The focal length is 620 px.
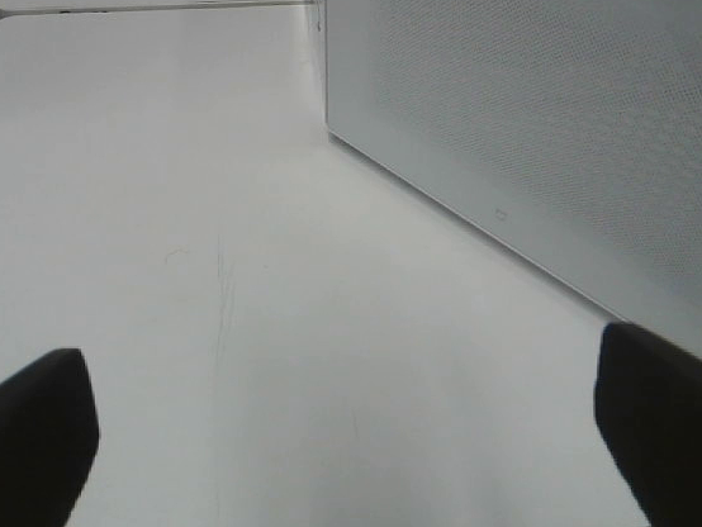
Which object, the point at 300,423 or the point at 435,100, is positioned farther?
the point at 435,100

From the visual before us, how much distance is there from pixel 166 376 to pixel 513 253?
0.861 feet

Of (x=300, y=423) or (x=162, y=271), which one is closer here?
(x=300, y=423)

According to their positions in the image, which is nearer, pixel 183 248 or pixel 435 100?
pixel 435 100

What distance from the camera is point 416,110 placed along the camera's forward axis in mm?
446

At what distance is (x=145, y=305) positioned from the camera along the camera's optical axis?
1.438 feet

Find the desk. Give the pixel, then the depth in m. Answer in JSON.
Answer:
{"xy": [136, 204], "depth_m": 0.497}

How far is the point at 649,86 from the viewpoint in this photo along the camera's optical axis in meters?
0.312

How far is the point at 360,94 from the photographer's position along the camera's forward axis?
0.481 metres

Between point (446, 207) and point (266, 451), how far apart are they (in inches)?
8.99

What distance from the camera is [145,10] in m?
0.679

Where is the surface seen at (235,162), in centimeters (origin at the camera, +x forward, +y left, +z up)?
(52.9, 9.9, 8.6)

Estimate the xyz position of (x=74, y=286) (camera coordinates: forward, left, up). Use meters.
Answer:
(0.447, 0.196, -0.016)

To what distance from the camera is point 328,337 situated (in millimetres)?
425

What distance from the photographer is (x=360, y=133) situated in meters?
0.511

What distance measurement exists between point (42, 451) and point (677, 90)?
310 millimetres

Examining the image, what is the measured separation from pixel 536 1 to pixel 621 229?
5.65 inches

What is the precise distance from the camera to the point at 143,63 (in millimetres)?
615
